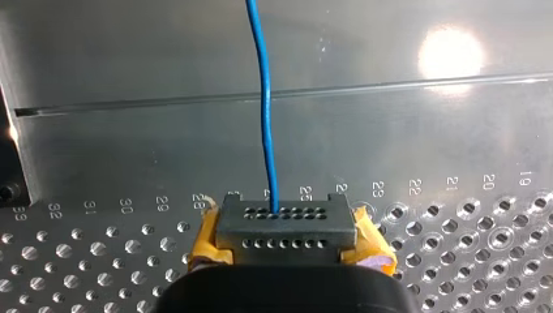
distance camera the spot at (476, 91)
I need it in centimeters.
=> Around 20.2 cm.
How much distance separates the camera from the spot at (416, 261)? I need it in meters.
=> 0.230 m, roughly.
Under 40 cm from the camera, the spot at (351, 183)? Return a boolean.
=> true
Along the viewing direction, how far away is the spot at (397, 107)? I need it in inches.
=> Approximately 8.0 in.
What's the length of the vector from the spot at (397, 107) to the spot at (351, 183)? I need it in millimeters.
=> The distance is about 47 mm.
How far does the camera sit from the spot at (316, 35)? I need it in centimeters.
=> Close to 19.4 cm.
